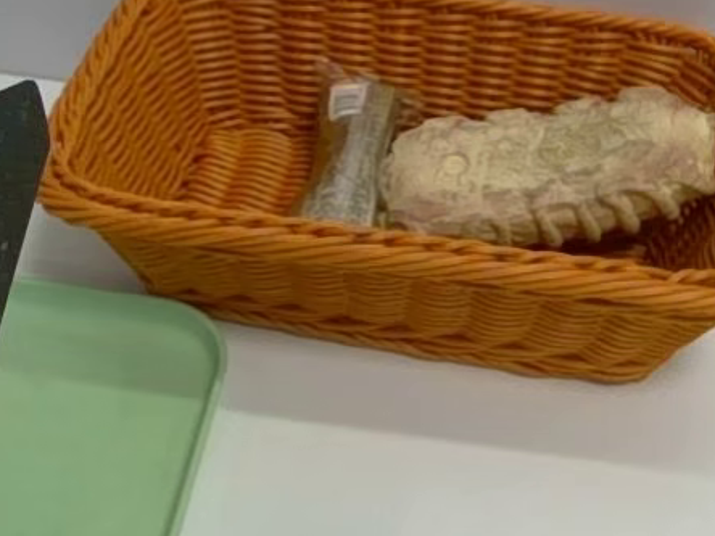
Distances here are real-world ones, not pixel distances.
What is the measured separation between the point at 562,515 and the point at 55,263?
9.81 inches

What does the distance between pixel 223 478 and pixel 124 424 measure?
1.81 inches

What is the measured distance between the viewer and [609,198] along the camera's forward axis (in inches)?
17.36

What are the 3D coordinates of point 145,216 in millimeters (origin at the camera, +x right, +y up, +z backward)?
(-76, 19, -375)

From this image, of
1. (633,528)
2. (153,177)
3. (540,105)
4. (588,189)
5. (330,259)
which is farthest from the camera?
(540,105)

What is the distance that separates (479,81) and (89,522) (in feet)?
0.91

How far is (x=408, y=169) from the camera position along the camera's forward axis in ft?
1.53

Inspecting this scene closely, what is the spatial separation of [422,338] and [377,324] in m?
0.02

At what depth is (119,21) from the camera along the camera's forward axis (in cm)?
47.1

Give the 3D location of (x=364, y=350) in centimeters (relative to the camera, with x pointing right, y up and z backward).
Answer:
(0.3, -3.4, -45.7)

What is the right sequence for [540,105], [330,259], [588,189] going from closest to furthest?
[330,259] < [588,189] < [540,105]

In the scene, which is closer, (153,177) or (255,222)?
(255,222)

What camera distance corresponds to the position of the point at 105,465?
403 mm

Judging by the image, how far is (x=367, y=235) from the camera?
0.38 meters

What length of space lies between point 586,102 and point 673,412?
0.14 m

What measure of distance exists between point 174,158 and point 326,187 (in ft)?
0.30

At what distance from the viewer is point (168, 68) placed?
50.1 centimetres

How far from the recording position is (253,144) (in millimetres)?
532

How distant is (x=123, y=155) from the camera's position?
455 mm

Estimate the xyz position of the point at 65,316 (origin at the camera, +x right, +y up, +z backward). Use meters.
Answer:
(-0.126, -0.020, -0.455)

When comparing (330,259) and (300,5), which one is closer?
(330,259)

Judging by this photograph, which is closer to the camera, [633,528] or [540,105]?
[633,528]

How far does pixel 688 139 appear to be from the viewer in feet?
1.44
